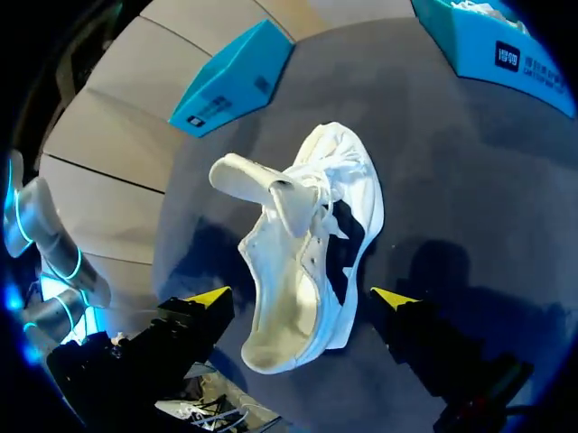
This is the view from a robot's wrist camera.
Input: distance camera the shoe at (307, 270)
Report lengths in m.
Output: 0.129 m
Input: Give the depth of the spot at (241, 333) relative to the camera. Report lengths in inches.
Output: 11.6 in
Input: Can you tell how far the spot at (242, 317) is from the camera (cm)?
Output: 29.8 cm
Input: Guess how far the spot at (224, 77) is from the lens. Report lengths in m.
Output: 0.287 m
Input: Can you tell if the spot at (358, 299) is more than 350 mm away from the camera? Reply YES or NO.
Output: NO
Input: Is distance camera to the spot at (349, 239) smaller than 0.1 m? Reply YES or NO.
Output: NO
